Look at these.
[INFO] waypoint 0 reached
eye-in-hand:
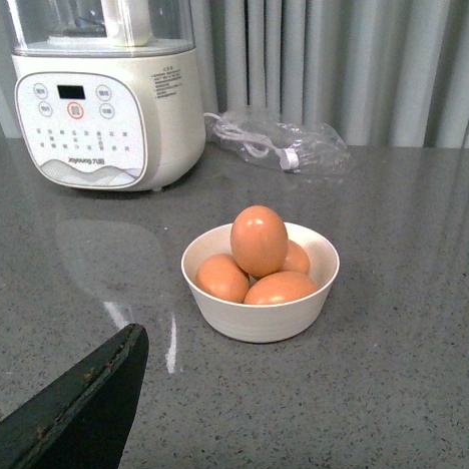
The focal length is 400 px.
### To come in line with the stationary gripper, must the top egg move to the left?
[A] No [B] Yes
[A]

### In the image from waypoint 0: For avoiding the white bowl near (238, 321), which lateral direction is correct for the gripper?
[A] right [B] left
[A]

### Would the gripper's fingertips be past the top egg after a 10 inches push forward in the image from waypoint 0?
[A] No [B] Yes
[B]

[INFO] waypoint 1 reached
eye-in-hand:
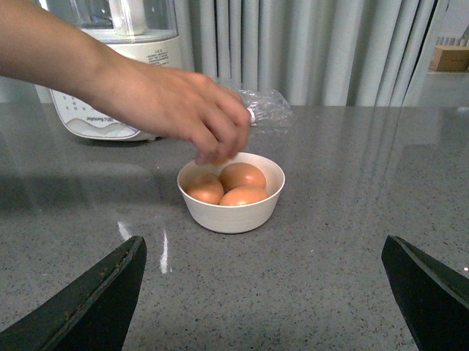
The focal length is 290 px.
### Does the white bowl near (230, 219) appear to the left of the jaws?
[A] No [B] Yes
[B]

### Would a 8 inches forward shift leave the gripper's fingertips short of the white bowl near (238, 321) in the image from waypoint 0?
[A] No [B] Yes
[A]

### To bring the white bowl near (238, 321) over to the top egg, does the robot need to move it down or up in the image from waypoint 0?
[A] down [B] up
[B]

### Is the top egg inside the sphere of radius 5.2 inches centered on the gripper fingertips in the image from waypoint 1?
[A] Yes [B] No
[B]

